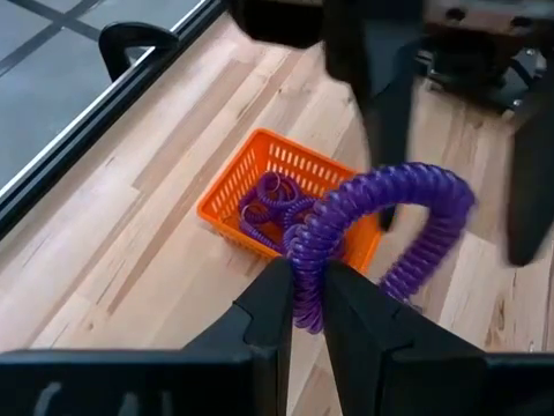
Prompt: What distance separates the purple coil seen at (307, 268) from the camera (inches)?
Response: 3.8in

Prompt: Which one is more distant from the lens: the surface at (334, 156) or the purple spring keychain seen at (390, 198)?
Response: The surface at (334, 156)

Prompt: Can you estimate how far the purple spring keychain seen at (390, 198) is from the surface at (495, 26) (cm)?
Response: 8.5cm

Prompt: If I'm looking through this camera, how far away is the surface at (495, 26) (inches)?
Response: 5.0in

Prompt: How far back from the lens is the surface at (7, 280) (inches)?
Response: 13.6in

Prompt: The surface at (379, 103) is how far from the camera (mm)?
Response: 105mm

